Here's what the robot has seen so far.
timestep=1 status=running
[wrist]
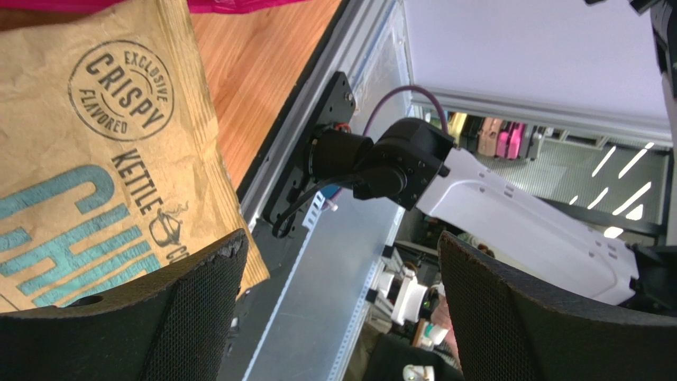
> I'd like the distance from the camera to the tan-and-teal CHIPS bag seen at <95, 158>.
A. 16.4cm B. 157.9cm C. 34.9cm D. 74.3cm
A
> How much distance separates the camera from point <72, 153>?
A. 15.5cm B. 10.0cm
A
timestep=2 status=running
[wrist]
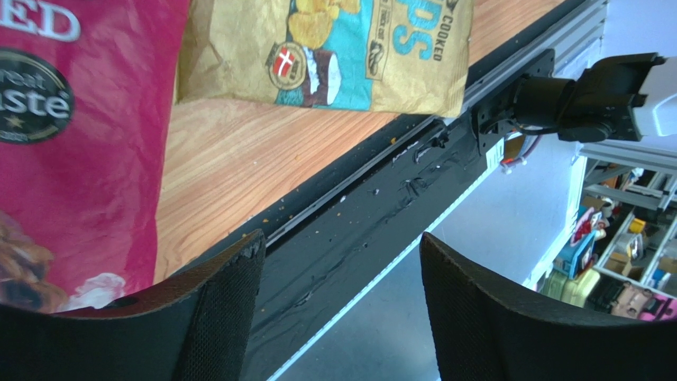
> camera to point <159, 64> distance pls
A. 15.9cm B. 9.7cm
A
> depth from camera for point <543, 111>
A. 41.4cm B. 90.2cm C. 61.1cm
A
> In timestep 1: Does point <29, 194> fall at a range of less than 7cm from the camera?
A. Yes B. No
B
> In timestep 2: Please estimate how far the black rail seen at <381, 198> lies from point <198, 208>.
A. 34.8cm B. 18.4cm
B
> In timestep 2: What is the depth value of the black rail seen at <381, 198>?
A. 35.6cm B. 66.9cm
A
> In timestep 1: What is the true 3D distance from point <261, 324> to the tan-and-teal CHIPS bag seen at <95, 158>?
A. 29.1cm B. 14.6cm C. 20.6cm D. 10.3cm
A
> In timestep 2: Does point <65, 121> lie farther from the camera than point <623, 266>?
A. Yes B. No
B
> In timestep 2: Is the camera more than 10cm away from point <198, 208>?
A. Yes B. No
A
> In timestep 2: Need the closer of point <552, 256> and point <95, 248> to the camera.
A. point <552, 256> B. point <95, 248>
B
